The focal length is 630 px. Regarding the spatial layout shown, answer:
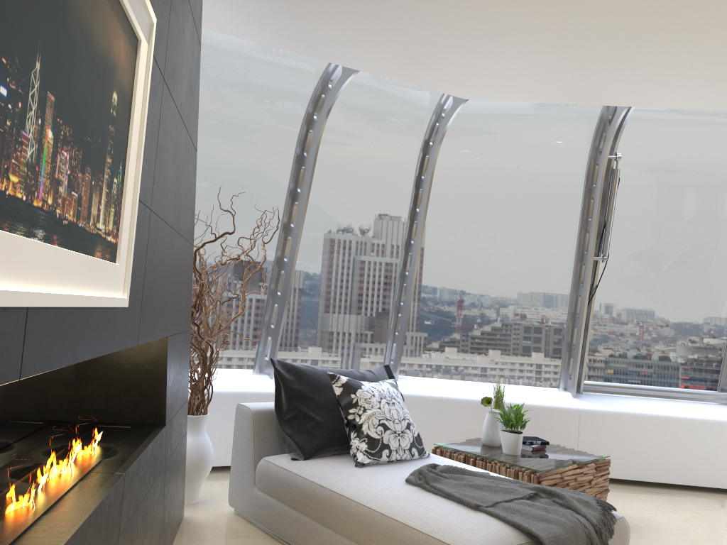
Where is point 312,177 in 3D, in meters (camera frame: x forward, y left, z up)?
(5.01, 0.41, 0.75)

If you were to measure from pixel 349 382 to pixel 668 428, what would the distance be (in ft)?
10.7

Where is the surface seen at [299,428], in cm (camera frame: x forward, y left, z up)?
(377, 38, -93)

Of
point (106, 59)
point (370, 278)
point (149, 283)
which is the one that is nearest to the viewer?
point (106, 59)

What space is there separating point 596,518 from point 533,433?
105 inches

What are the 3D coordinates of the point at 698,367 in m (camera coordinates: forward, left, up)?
(5.89, -3.13, -0.89)

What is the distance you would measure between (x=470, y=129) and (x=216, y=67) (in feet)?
7.29

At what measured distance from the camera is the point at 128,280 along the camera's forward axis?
168 cm

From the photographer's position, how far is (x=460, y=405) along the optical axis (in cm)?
561

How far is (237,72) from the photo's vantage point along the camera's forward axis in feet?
15.4

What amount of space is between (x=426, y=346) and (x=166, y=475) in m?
3.53

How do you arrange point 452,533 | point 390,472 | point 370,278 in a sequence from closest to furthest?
point 452,533 → point 390,472 → point 370,278

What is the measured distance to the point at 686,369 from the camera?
19.4 feet

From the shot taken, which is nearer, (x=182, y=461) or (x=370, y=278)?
(x=182, y=461)

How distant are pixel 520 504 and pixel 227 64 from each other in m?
3.56

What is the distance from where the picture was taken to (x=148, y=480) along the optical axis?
243cm

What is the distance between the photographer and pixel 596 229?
540 centimetres

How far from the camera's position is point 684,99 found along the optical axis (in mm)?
4213

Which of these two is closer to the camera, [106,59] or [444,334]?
[106,59]

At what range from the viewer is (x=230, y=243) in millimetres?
5166

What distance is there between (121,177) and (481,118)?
4.33 metres

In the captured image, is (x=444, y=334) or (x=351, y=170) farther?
(x=444, y=334)

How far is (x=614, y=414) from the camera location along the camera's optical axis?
18.1ft
